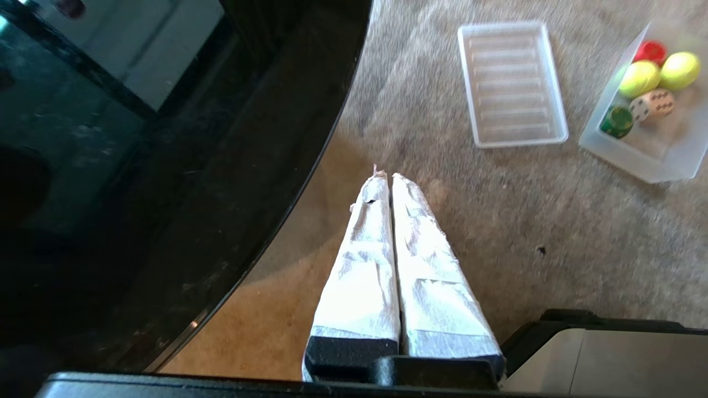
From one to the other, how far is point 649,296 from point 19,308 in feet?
2.923

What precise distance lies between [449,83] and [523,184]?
0.850 ft

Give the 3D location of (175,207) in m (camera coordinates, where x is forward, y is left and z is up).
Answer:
(0.250, 0.125, -0.002)

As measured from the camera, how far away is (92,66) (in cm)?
27.3

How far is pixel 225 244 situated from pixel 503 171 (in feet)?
2.029

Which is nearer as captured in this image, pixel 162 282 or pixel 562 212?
pixel 162 282

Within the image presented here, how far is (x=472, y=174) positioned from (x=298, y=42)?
526 millimetres

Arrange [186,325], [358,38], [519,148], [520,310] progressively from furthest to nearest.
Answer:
[519,148] → [520,310] → [358,38] → [186,325]

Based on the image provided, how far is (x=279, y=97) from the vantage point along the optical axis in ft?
0.874

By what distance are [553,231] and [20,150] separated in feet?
2.525

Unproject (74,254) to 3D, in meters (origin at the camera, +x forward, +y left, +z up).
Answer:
(0.244, 0.191, -0.034)

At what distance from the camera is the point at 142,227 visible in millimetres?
248

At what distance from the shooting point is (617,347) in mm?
407

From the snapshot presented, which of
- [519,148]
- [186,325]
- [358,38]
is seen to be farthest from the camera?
[519,148]

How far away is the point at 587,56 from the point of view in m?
0.767

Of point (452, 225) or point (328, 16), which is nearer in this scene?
point (328, 16)

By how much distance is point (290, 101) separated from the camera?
10.45 inches

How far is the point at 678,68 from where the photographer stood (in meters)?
0.694

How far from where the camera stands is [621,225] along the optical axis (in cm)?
69.2

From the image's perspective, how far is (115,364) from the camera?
0.747 feet

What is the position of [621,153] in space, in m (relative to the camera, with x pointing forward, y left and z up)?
(0.696, -0.525, 0.101)

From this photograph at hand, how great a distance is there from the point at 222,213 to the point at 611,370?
45.3cm

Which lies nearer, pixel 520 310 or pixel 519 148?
pixel 520 310
